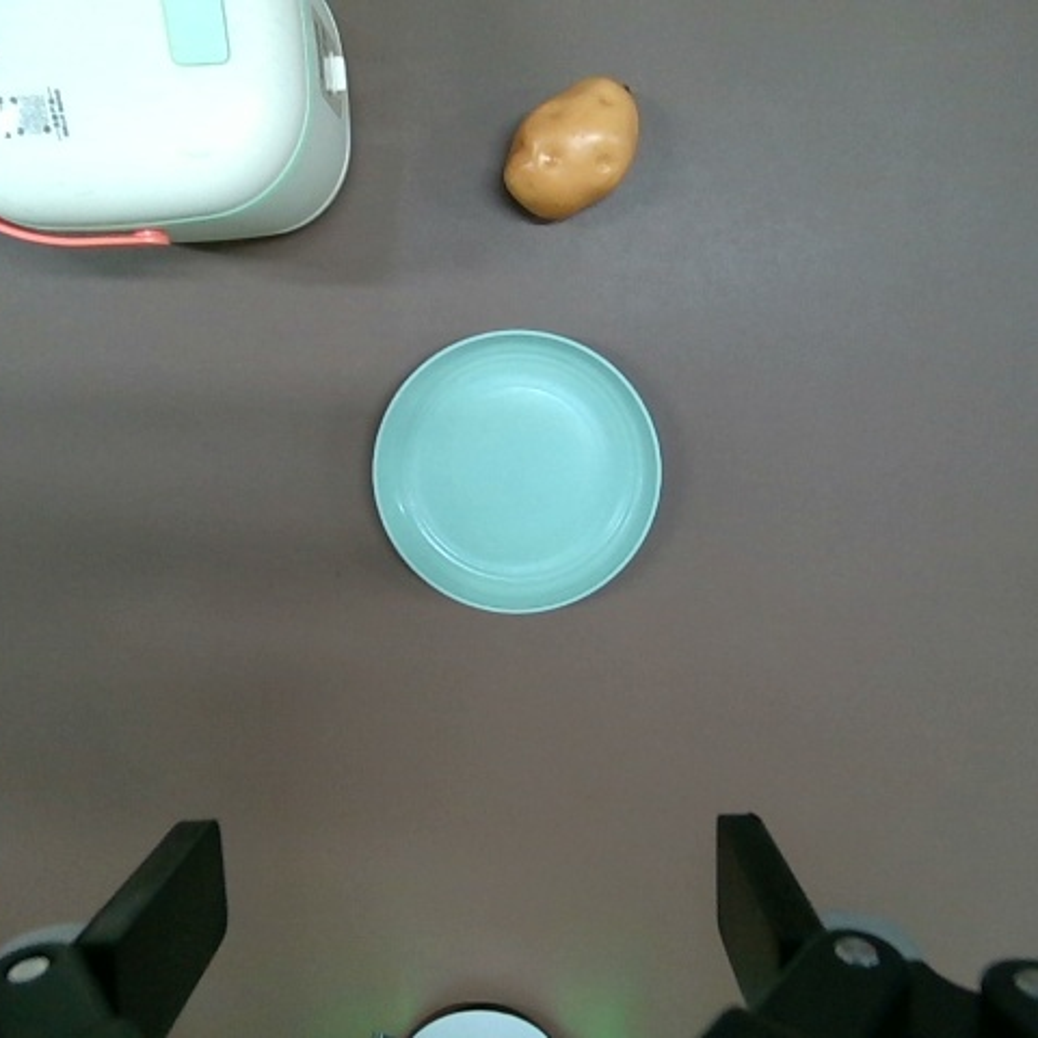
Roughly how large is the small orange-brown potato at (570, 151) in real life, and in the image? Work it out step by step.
Actual size ~ 9.0 cm
Edges: (506, 189), (637, 112)
Size in the image = sqrt((637 - 506)**2 + (189 - 112)**2) = 152 px
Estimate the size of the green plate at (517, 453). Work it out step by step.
Actual size ~ 19.9 cm
Edges: (375, 472), (660, 472)
Size in the image = 660 - 375 = 285 px
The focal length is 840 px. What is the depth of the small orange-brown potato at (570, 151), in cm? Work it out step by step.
Distance from the camera = focal length * actual size / size in the image = 840 * 9.0 / 152 = 49.7 cm
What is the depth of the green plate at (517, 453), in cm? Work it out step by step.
Distance from the camera = focal length * actual size / size in the image = 840 * 19.9 / 285 = 58.7 cm
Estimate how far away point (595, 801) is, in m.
0.663
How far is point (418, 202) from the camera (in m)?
0.556
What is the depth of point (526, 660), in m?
0.635
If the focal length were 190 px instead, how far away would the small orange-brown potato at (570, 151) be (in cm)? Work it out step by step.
Distance from the camera = focal length * actual size / size in the image = 190 * 9.0 / 152 = 11.2 cm
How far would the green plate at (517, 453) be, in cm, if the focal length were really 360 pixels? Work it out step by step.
Distance from the camera = focal length * actual size / size in the image = 360 * 19.9 / 285 = 25.1 cm
